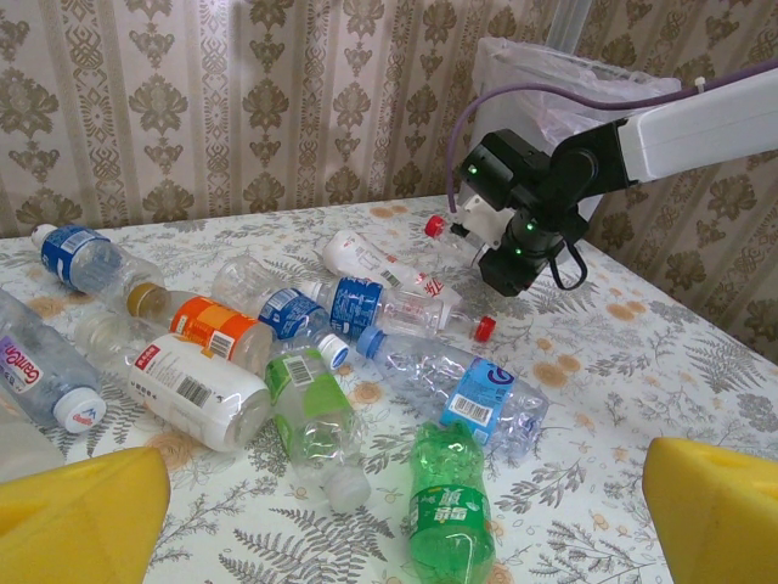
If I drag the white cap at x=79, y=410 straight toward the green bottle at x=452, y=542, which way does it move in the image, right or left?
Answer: Right
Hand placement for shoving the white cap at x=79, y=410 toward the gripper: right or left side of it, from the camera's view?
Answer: Left
